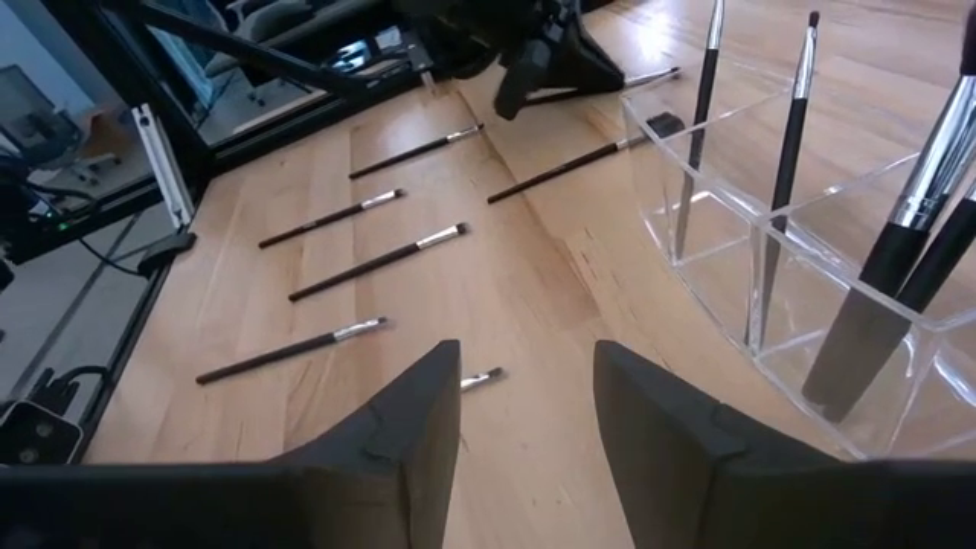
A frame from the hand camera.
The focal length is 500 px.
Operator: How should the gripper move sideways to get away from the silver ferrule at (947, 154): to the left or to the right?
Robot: left
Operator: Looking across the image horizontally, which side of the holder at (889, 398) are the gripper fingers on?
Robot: left
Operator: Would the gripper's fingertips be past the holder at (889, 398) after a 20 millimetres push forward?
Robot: No
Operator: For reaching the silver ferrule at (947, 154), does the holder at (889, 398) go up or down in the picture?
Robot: up
